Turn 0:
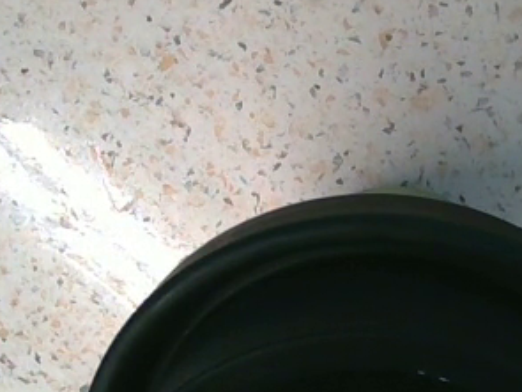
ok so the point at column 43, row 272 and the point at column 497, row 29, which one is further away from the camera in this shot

the point at column 43, row 272

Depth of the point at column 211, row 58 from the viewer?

~20.8 cm

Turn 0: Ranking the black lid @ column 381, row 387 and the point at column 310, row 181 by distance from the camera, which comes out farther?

the point at column 310, row 181

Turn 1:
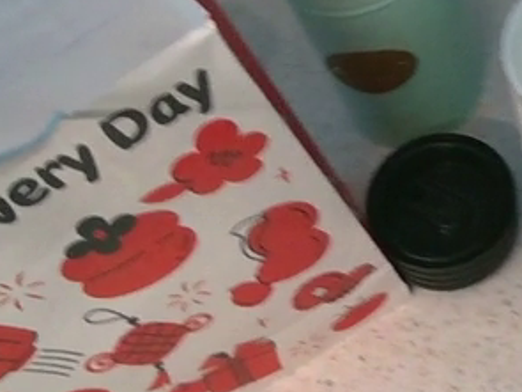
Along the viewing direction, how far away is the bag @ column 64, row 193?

~26.9 cm

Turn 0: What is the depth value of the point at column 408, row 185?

~20.1 cm

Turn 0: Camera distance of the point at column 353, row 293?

~8.0 cm

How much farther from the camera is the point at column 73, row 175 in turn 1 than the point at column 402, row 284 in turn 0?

18.2 cm

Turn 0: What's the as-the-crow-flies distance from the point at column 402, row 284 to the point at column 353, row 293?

~0.6 cm

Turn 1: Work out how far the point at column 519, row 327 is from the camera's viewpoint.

~39.8 cm

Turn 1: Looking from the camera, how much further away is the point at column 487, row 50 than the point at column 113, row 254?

~20.4 cm

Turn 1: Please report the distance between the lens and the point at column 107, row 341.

~34.6 cm

